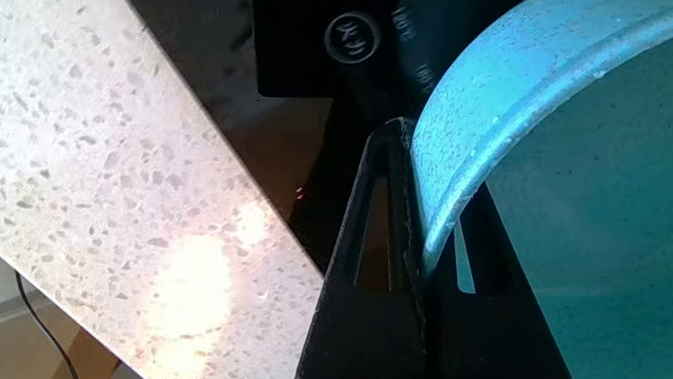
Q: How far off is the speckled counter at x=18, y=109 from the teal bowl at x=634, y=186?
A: It's about 18.3cm.
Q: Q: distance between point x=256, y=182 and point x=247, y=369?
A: That's roughly 8.7cm.
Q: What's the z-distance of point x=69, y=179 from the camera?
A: Around 15.5cm.
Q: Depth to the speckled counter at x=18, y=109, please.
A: Depth: 14.3cm.
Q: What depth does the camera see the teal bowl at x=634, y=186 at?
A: Depth: 15.0cm.
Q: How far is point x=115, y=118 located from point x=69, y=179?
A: Looks like 2.6cm.
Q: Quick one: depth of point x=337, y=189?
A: It's roughly 15.9cm from the lens.
